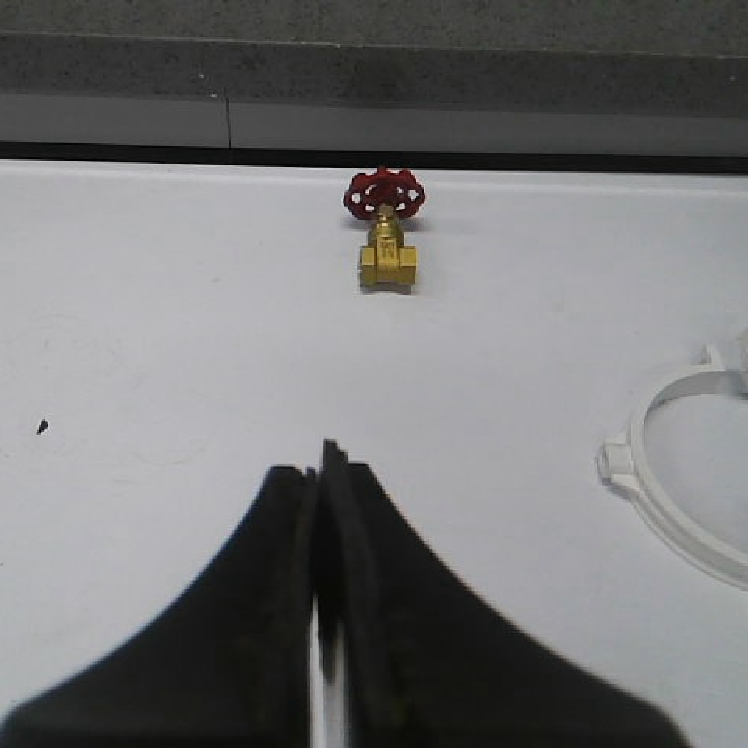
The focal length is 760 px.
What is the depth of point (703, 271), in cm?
48.9
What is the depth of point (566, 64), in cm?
48.7
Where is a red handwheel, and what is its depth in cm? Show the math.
Location: (399, 190)
Edge pixels: (344, 194), (422, 191)
Size in pixels = √((422 - 344)² + (194 - 191)²) = 78 px
True size ≈ 5.0 cm
Distance = focal length · true size / size in pixels = 760 · 5.0 / 78 = 48.7 cm
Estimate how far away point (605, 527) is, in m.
0.373
